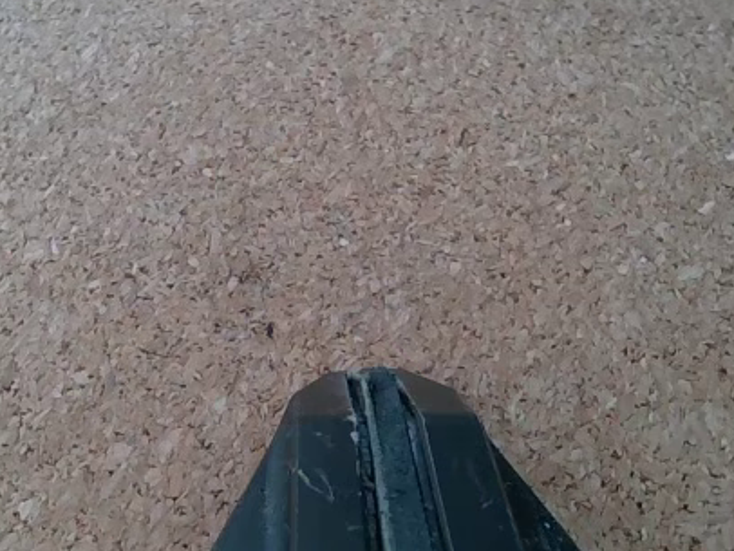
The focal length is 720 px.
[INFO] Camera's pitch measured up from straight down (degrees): 32
